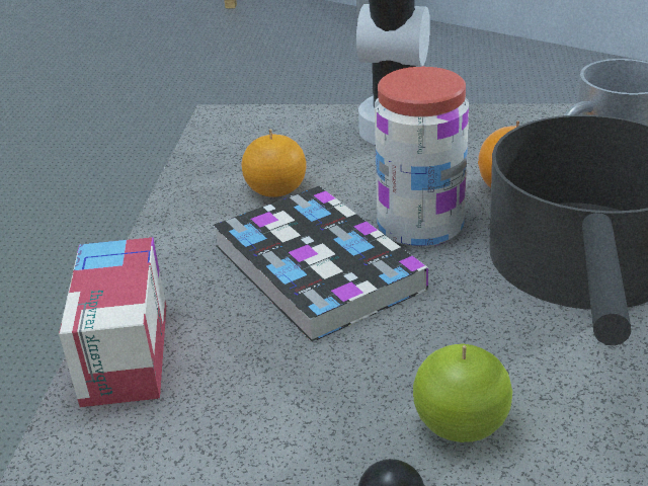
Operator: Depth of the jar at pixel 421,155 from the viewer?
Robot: 0.753 m.
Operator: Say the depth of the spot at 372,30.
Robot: 0.916 m.
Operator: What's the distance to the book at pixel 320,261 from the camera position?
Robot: 0.760 m.
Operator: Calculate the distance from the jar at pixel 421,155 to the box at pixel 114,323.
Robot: 0.295 m.
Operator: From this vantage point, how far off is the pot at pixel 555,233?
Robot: 0.697 m.
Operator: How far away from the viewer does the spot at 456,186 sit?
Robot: 0.784 m.
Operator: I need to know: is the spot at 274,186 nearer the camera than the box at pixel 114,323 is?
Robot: No.
